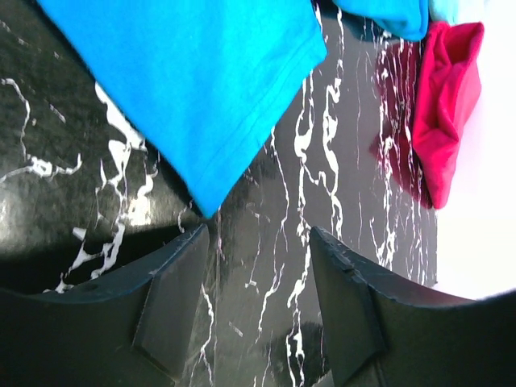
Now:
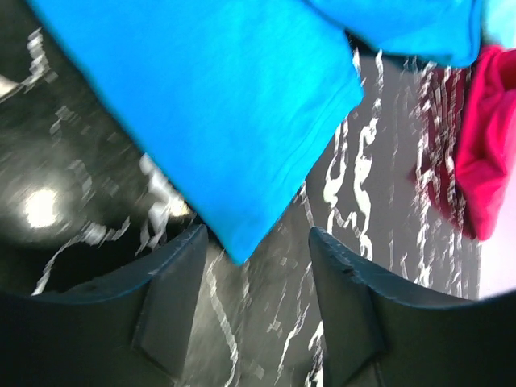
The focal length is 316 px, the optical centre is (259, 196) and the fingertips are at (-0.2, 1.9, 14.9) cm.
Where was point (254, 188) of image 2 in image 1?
[220, 133]
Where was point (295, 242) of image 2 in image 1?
[268, 195]
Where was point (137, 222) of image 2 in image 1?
[93, 157]
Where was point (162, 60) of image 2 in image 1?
out of view
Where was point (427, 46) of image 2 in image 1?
[384, 9]
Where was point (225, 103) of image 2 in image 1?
[187, 40]
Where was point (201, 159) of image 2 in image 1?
[162, 98]
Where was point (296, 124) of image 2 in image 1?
[261, 72]
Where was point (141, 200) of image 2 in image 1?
[95, 133]
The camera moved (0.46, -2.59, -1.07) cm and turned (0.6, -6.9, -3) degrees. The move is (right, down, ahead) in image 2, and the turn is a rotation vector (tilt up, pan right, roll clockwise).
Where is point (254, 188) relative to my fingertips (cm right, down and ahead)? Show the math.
Match in image 1: (220, 133)
Lens distortion: small
Without the rotation = (220, 133) rotated by (-0.6, 6.9, 3) degrees = (262, 136)
Parallax in y = 136 - 188 = -52 px
Pixels from centre = 136 - 196 = -60 px
Depth = (focal length * move down - pixels from centre * move ahead) / parallax = (316 * (-2.59) - (-60) * (-1.07)) / (-52) = (-818.44 - 64.2) / (-52) = -882.64 / (-52) = 17.0 cm
Right of the camera = (x - centre x) * depth / focal length = (254 - 259) * 17.0 / 316 = -0.3 cm
Down from the camera = (y - centre y) * depth / focal length = (188 - 196) * 17.0 / 316 = -0.4 cm
Offset = (right, down, depth) - fingertips = (-0.3, -0.4, 17.0) - (-0.2, 1.9, 14.9) = (-0.1, -2.3, 2.1) cm
Between the fingers? no
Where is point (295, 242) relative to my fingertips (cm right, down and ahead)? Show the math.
Match in image 1: (268, 195)
Lens distortion: small
Without the rotation = (268, 195) rotated by (-0.6, 6.9, 3) degrees = (306, 200)
Parallax in y = 200 - 242 = -42 px
Pixels from centre = 200 - 196 = 4 px
Depth = (focal length * move down - pixels from centre * move ahead) / parallax = (316 * (-2.59) - 4 * (-1.07)) / (-42) = (-818.44 - (-4.28)) / (-42) = -814.16 / (-42) = 19.4 cm
Right of the camera = (x - centre x) * depth / focal length = (295 - 259) * 19.4 / 316 = 2.2 cm
Down from the camera = (y - centre y) * depth / focal length = (242 - 196) * 19.4 / 316 = 2.8 cm
Offset = (right, down, depth) - fingertips = (2.2, 2.8, 19.4) - (-0.2, 1.9, 14.9) = (2.4, 0.9, 4.5) cm
Between the fingers? no
